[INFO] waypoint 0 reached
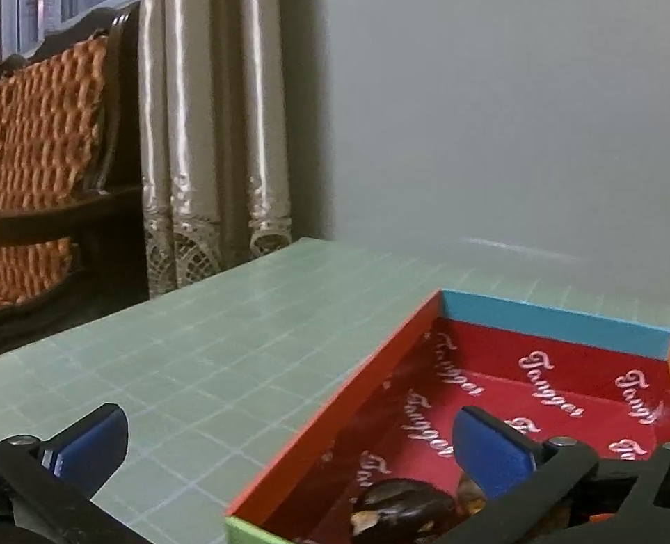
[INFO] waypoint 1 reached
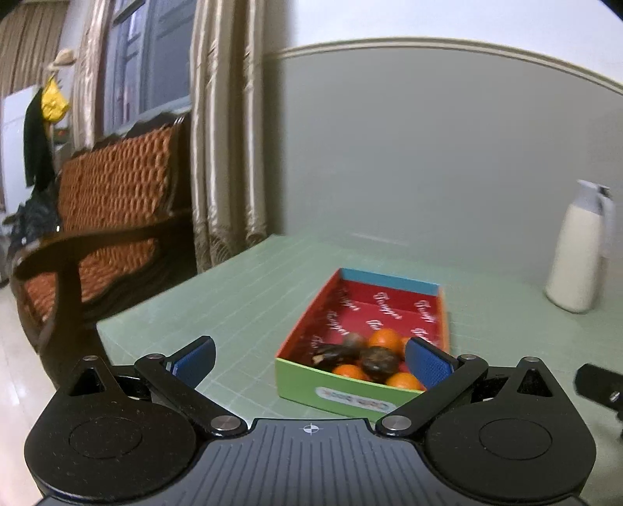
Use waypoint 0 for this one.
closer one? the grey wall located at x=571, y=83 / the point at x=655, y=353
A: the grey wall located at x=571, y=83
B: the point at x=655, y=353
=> B
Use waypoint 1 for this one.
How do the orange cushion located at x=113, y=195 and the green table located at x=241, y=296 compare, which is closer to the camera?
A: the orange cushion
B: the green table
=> B
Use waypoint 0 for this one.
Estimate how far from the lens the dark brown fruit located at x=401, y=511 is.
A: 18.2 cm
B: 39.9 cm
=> A
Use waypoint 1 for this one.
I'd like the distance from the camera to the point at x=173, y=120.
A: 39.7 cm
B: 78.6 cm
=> B
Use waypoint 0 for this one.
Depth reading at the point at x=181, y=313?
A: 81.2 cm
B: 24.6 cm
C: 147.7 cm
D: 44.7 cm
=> D
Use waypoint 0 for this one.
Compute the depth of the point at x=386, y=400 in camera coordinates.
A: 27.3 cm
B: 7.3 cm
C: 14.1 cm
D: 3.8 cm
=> A
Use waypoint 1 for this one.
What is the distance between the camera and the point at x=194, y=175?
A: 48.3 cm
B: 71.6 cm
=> B
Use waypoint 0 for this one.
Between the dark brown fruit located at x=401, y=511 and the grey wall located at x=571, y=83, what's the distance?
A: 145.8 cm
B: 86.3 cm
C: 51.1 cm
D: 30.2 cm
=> C
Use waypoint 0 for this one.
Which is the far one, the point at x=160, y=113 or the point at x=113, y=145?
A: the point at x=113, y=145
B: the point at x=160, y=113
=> A
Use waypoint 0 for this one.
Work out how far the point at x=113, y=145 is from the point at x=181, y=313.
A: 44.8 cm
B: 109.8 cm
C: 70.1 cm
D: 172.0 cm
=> A
